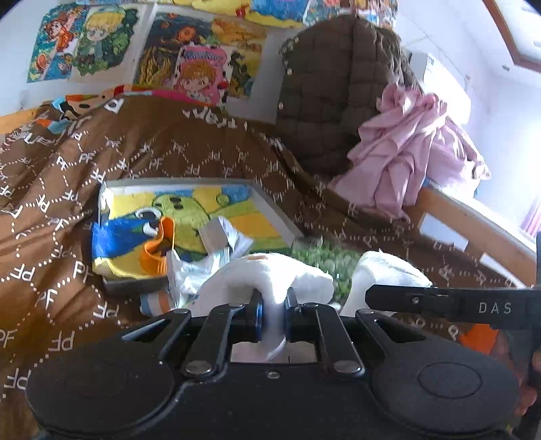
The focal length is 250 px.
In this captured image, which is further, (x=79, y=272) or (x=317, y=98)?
(x=317, y=98)

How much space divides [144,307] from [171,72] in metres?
0.99

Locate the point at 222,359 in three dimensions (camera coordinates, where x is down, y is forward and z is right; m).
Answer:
(0.035, 0.063, -0.014)

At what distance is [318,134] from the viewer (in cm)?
78.0

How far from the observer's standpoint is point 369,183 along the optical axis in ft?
1.88

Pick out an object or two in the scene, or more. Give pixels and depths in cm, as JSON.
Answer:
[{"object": "white towel", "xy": [267, 276], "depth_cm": 13.9}, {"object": "shallow tray", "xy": [274, 210], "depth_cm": 55.5}, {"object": "brown quilted jacket", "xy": [335, 91], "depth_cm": 73.4}, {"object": "brown bedspread", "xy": [189, 149], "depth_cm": 58.3}, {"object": "pink garment", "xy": [413, 156], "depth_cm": 53.4}, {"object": "crinkled plastic bag", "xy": [189, 271], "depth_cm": 28.8}]

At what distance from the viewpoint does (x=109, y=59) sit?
0.69 metres

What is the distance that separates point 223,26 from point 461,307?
1231 mm

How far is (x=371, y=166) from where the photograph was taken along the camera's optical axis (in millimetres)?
571

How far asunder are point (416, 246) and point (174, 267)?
0.43 metres

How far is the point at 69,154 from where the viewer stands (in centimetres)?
37.5

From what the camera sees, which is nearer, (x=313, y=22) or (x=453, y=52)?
(x=313, y=22)

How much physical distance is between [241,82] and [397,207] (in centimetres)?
89.1

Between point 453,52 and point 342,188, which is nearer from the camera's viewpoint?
point 342,188

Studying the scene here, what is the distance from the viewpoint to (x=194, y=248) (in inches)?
16.41

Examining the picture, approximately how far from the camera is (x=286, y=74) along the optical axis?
0.82 meters

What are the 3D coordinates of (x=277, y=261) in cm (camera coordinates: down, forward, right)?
(1.7, 15.1, 0.2)

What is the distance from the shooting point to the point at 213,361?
6.2 centimetres
